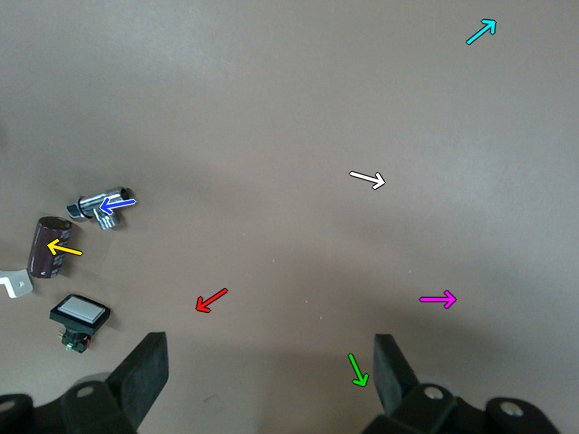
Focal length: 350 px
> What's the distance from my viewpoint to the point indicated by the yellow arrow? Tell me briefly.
Looks like 36.1 cm.
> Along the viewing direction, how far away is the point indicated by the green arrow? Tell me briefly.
Its depth is about 41.0 cm.
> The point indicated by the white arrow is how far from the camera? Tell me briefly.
Looks like 35.2 cm.
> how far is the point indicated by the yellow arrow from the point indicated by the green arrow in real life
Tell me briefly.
Estimated: 37.7 cm.
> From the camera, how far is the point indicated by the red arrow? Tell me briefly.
I'd estimate 39.5 cm.
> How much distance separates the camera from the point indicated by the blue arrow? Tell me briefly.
Somewhere near 35.2 cm.
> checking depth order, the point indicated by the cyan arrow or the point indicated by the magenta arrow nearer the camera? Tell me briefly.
The point indicated by the cyan arrow, I think.
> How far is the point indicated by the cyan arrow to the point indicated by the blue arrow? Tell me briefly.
About 40.9 cm apart.
